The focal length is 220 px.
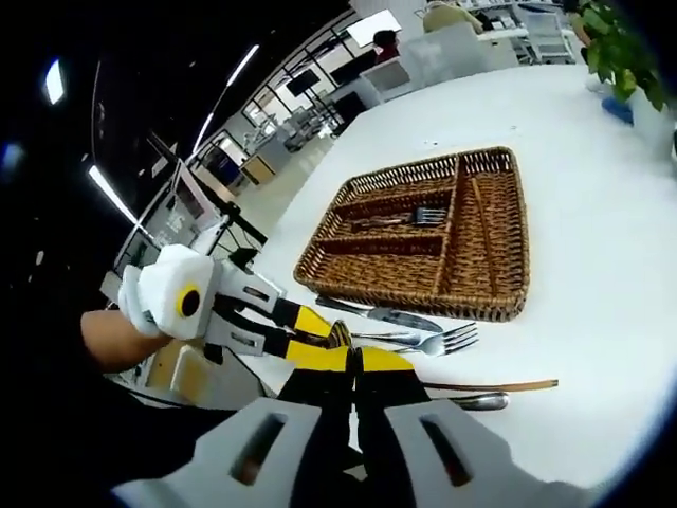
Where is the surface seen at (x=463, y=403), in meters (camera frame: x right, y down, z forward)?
(0.114, 0.160, 0.163)

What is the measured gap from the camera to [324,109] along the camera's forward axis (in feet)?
15.391

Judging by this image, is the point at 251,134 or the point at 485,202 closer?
the point at 485,202

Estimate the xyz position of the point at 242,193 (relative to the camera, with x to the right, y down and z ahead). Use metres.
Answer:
(-3.343, -1.628, 6.155)

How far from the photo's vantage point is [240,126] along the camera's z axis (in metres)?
5.373

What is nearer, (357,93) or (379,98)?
(379,98)

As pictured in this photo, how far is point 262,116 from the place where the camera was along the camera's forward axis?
5.324 m

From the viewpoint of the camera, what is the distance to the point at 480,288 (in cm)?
22.7

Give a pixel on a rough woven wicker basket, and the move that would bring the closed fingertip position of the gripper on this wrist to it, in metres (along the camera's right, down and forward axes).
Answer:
(481, 270), offset (0.148, -0.026, 0.111)

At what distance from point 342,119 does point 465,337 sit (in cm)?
500.4

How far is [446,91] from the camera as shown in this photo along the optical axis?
2.145 feet

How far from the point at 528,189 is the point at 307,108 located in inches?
242.75

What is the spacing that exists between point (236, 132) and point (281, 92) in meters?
1.828

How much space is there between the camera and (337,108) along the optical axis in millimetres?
4070

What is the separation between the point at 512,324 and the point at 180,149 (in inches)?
286.20

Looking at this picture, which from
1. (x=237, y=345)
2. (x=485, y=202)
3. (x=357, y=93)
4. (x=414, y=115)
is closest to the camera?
(x=237, y=345)

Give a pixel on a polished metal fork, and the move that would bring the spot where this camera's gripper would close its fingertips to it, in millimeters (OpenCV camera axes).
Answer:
(428, 340), offset (79, 54, 105)

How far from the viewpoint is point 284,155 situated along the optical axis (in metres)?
4.998

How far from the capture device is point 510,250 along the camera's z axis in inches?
8.92
